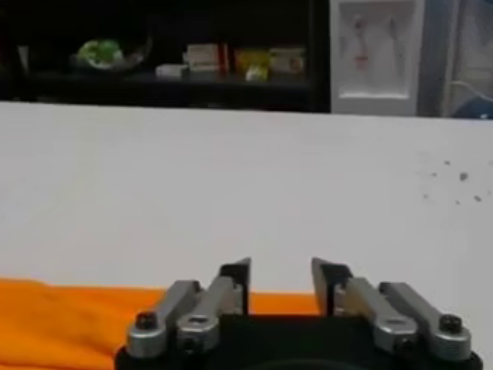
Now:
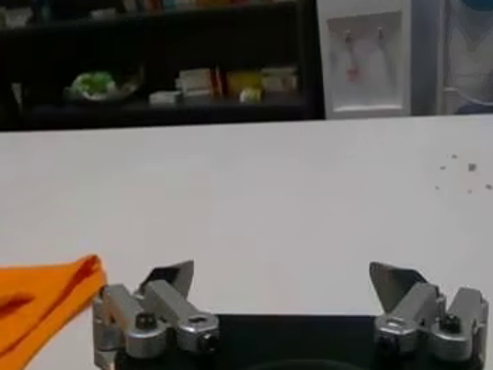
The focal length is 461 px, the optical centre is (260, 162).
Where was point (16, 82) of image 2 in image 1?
[22, 45]
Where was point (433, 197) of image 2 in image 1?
[420, 205]
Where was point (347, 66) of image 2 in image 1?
[356, 53]
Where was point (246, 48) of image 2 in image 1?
[256, 26]
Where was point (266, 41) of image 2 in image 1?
[276, 20]
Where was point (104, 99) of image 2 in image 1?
[111, 68]
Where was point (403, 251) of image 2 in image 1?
[384, 259]
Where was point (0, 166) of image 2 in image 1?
out of view
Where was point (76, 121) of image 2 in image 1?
[81, 88]
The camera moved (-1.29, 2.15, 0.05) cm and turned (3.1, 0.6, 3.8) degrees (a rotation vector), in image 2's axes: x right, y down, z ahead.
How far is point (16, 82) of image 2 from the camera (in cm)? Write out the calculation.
Match in image 1: (22, 45)
Lens distortion: small
With the camera's turn undone = (22, 45) rotated by (-3.1, -0.6, -3.8) degrees = (12, 87)
Disparity in y = 87 - 82 = 5 px, too small to triangulate
Estimated depth: about 239.7 cm
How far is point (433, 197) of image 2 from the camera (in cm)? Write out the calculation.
Match in image 1: (420, 205)
Lens distortion: small
With the camera's turn undone = (420, 205) rotated by (-3.1, -0.6, -3.8) degrees = (419, 219)
Disparity in y = 219 - 197 = 22 px
Pixels from centre = 219 - 162 = 57 px
Depth = (focal length * move down - pixels from centre * move ahead) / disparity = (461 * 2.15 - 57 * 0.05) / 22 = (991.15 - 2.85) / 22 = 988.3 / 22 = 44.9 cm
